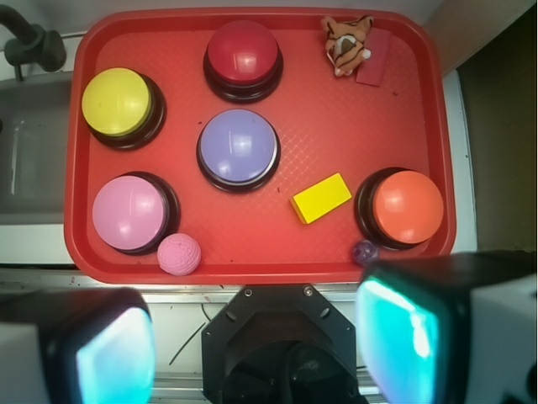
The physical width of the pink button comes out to 7.0 centimeters.
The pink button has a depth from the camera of 25.1 centimeters.
